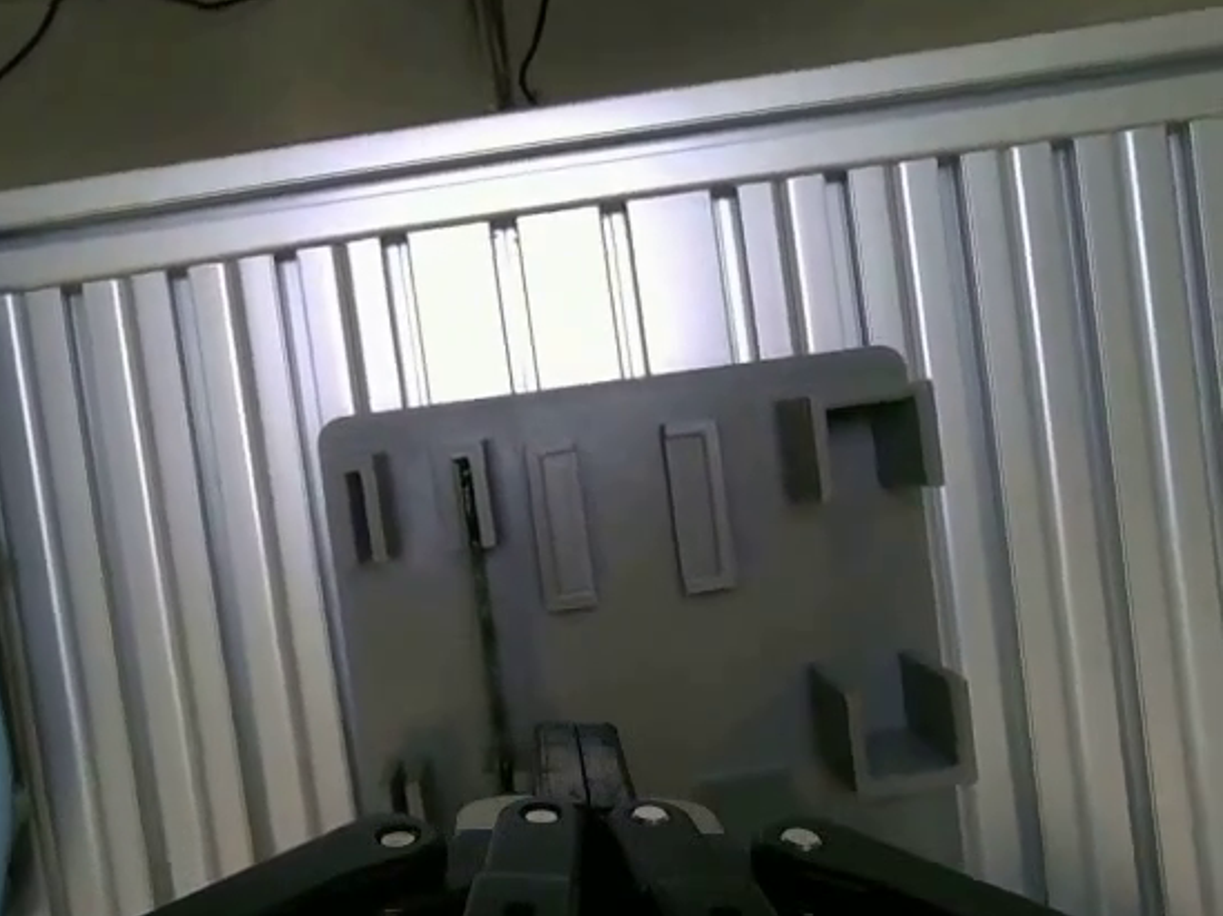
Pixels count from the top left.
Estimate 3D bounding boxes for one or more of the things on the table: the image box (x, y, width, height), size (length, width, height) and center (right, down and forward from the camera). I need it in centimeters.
1. gray plastic fixture plate: [321, 348, 652, 512]; [20.8, 17.1, 4.6]; [1.0, 5.6, 29.6] cm

